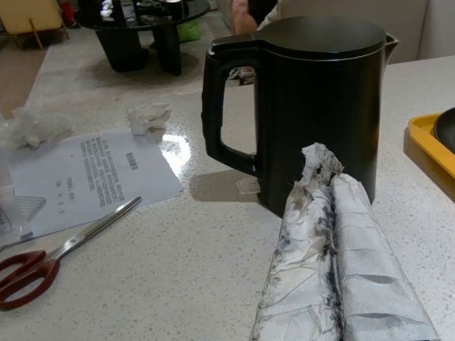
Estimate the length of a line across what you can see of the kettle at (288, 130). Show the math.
True span ≈ 20.5 cm
Edge pixels: (277, 214), (305, 17)
Span in the image = sqrt((305 - 277)^2 + (214 - 17)^2) = 199 px
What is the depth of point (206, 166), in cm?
54.1
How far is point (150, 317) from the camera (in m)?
0.363
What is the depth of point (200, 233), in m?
0.444
